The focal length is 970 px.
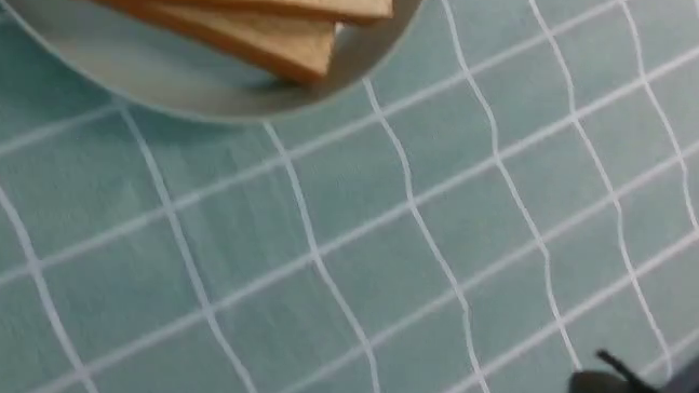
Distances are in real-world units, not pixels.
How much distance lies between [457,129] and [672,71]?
0.130 m

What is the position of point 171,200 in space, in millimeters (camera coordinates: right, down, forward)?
(-59, 1, 319)

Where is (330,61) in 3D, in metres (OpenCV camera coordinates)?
(-0.007, -0.049, 0.351)

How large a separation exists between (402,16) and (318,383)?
0.453 ft

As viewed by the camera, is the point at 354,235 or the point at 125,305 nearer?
the point at 125,305

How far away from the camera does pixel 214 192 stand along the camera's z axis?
32.8cm

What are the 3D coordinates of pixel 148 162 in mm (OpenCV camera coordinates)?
(-66, -11, 316)

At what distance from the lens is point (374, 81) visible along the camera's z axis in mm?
369

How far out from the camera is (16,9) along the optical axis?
281 millimetres

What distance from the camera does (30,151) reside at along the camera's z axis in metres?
0.296

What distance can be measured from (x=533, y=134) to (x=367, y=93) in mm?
83

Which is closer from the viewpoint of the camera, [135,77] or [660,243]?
[135,77]

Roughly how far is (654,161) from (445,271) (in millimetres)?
128

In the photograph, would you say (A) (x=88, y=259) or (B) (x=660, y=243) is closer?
(A) (x=88, y=259)

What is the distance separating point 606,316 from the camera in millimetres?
423

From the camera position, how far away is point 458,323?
0.381 meters

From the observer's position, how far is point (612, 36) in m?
0.440

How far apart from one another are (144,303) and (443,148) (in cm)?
13.7

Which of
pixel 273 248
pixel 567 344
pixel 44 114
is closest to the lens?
pixel 44 114

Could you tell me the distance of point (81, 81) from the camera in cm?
30.7

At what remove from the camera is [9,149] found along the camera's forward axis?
29.2cm

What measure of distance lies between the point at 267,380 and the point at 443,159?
113mm

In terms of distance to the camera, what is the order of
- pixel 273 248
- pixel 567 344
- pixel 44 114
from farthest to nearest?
pixel 567 344, pixel 273 248, pixel 44 114
